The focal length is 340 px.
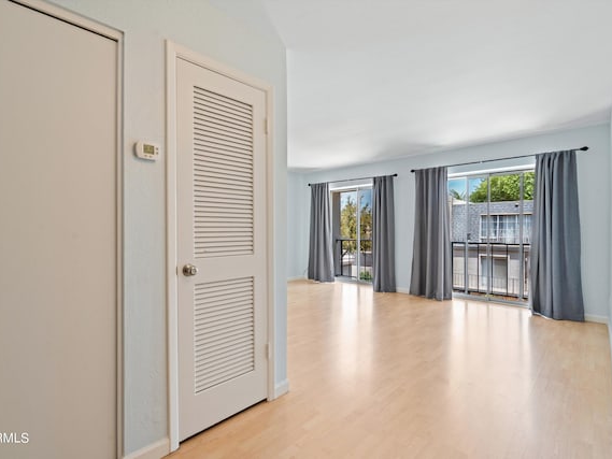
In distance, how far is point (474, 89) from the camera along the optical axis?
3.17m

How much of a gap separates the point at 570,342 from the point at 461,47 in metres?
3.09

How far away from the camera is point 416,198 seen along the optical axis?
586cm

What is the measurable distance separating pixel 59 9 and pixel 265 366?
2138 millimetres

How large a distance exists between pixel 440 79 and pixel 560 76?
1.00 m

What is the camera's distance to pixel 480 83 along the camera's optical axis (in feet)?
9.97

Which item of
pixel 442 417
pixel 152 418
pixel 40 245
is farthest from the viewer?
pixel 442 417

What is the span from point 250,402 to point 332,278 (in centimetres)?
532

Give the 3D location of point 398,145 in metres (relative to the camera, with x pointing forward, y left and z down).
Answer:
(5.31, -1.43, -1.30)

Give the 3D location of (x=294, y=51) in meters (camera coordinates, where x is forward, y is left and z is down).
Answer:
(2.51, 0.09, -1.32)

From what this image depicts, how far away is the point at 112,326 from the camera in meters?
1.54

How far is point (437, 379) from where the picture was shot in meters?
2.61

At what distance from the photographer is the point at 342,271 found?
7603 millimetres

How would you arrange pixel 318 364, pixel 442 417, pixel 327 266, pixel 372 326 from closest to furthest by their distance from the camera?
pixel 442 417, pixel 318 364, pixel 372 326, pixel 327 266

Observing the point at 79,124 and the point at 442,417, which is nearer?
the point at 79,124

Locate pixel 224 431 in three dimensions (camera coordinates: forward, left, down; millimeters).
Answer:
(1896, 463, 1140)

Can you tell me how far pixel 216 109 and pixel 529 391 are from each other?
2.83 meters

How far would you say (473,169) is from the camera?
534 cm

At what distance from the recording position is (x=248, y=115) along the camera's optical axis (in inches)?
84.0

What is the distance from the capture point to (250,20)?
2117 mm

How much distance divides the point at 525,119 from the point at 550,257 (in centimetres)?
178

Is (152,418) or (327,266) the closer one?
(152,418)

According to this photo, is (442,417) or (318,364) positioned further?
(318,364)
